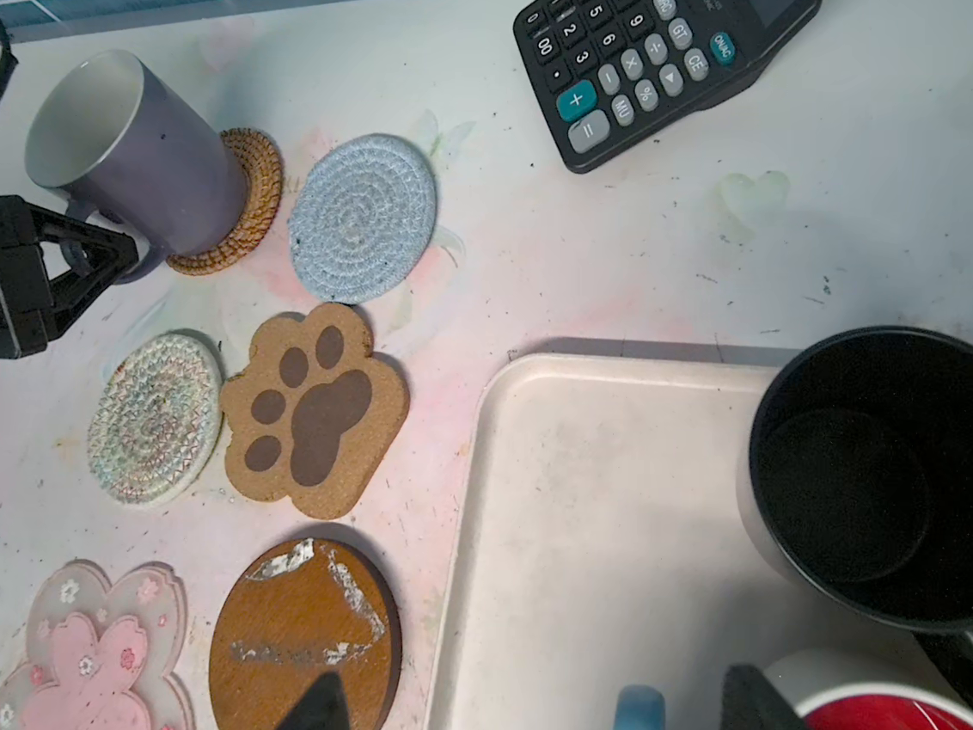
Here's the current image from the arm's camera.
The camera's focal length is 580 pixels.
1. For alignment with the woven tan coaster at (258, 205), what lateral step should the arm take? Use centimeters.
left 18.2
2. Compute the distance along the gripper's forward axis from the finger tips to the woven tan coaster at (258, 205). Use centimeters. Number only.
34.8
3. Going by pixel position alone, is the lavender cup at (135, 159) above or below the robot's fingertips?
above
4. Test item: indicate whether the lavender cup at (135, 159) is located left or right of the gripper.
left
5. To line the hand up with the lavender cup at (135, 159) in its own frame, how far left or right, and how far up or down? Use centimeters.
left 21.0, up 3.9
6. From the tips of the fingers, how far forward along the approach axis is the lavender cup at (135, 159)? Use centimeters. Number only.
27.1
